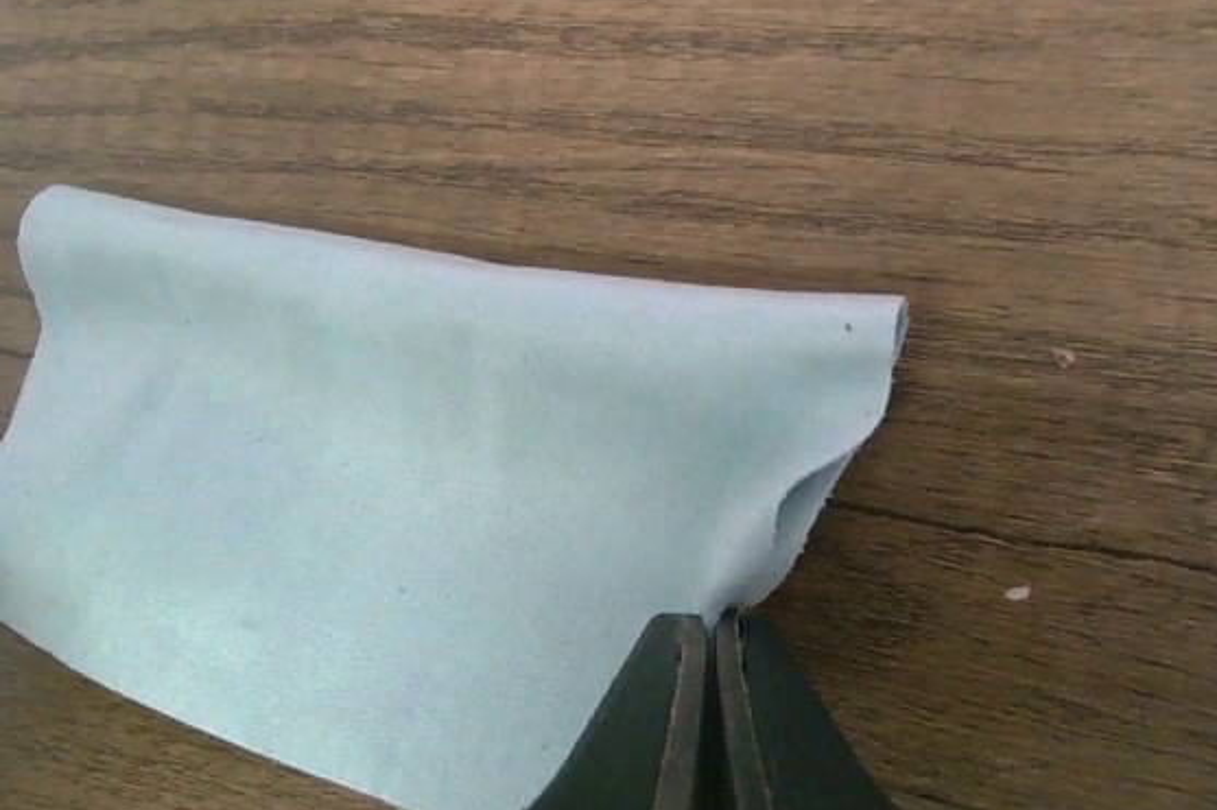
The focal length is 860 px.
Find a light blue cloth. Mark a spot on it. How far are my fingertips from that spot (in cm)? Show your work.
Where the fingertips would meet: pixel (709, 665), depth ≈ 9.5 cm
Light blue cloth: pixel (352, 501), depth ≈ 11.8 cm
Ahead = object depth - fingertip depth = 11.8 - 9.5 = 2.3 cm
Right of the fingertips ≈ -4.9 cm
Down from the fingertips ≈ -1.5 cm
Straight-line distance = √(ahead² + right² + down²) = √(2.3² + (-4.9)² + (-1.5)²) = 5.6 cm
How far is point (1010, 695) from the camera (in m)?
0.095
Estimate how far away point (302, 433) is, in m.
0.122
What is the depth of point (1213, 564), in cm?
9.2
